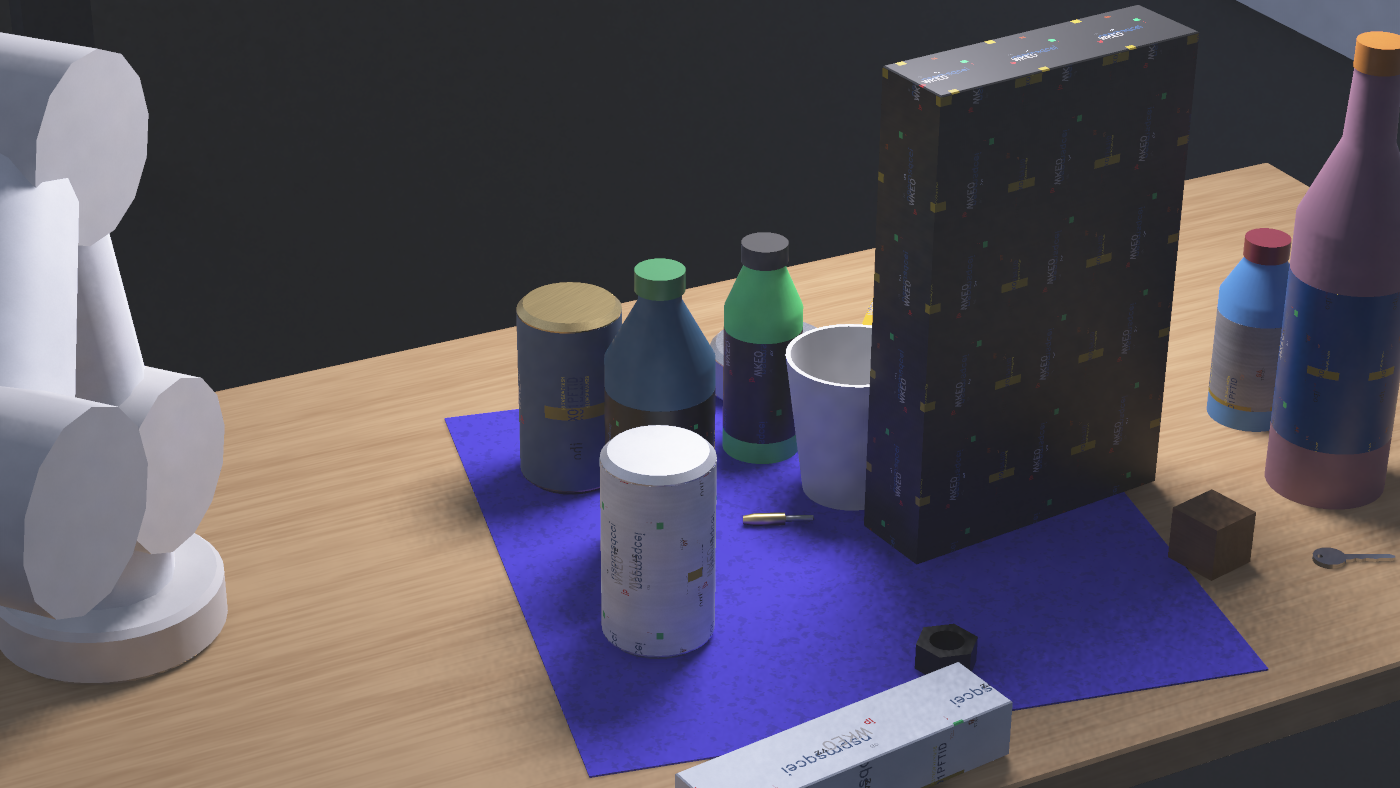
* **lens-to-pixel [1215, 234] distance (feet):** 6.9
* **measured depth of the plug at [773, 519] (feet):** 5.6
* **estimated 3D distance, the plug at [773, 519] to the can at [563, 383] (feet):** 0.5
* **the key at [1340, 558] depth value (feet):** 5.5
* **closest between the can at [563, 383] and pixel [768, 71]:** can at [563, 383]
* **camera-to-cube at [1211, 534] distance (feet):** 5.4
* **pixel [922, 344] distance from viewpoint (feet):** 5.3
* **lens-to-pixel [801, 368] distance (feet):** 5.7
